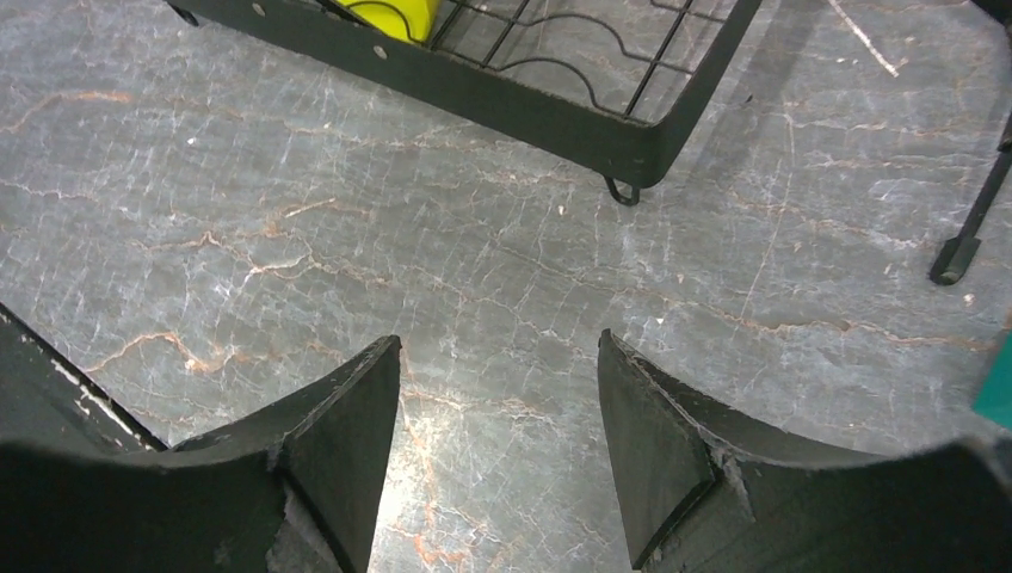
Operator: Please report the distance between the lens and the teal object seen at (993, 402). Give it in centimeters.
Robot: approx. 20.9 centimeters
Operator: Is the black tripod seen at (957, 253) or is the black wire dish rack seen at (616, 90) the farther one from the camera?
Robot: the black wire dish rack
